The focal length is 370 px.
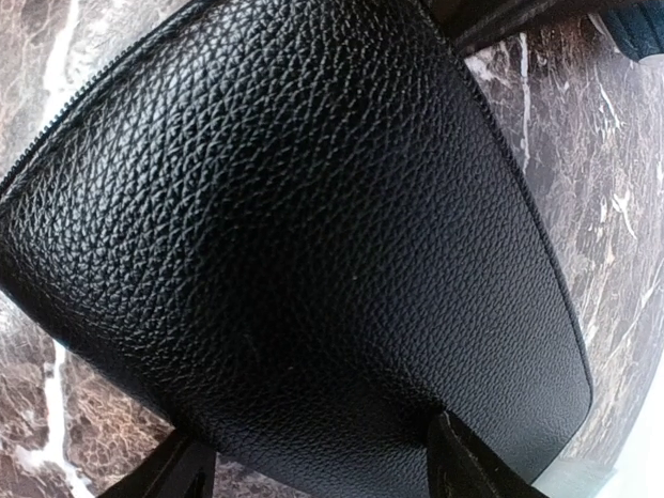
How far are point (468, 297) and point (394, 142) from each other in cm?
4.3

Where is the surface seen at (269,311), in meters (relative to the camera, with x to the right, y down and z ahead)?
(-0.013, 0.013, 0.073)

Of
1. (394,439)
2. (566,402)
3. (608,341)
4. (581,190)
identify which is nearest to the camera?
(394,439)

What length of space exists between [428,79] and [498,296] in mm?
58

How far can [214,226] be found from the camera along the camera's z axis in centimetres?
6.5

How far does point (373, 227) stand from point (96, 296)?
58mm

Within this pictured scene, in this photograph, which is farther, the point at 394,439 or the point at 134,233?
the point at 394,439

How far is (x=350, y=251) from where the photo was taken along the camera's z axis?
0.075m

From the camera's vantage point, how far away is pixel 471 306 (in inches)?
3.48

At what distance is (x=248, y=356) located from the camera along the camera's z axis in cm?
7.4

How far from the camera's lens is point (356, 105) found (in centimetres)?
6.8

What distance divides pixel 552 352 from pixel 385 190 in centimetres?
8.5

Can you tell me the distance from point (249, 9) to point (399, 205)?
0.050 meters

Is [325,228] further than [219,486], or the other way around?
[219,486]

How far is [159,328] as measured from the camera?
0.067m

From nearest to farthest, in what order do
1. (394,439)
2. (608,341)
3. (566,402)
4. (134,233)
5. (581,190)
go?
(134,233) < (394,439) < (566,402) < (581,190) < (608,341)

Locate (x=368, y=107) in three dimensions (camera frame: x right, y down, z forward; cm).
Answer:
(0.7, -2.8, 6.9)

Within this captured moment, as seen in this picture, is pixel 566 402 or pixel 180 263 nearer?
pixel 180 263

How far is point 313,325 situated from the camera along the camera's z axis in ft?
0.251

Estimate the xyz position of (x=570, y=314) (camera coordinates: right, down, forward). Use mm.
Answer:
(81, 22, 105)

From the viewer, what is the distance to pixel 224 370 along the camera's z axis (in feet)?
0.239

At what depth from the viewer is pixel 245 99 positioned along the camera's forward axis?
0.202 ft

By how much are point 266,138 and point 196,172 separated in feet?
0.047
